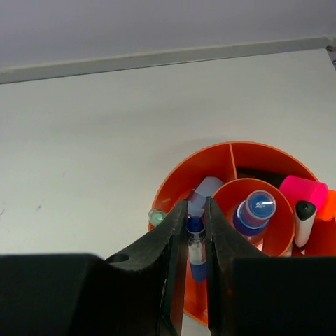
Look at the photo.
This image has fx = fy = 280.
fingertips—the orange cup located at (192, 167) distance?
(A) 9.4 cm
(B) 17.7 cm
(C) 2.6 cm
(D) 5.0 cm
(A)
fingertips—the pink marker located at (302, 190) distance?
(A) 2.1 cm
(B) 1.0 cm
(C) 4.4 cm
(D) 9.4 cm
(D)
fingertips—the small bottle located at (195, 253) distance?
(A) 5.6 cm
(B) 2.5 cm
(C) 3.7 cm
(B)
